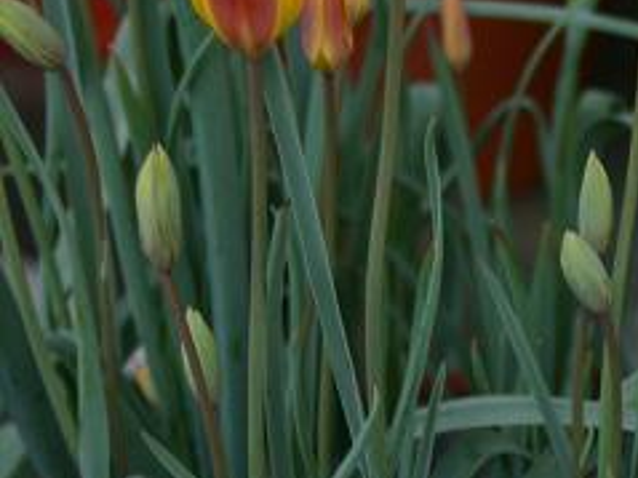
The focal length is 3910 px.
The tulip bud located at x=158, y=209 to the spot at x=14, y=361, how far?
11.5 cm.
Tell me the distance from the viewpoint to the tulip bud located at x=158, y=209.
92.4 cm.
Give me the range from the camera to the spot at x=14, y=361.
102.0 cm.
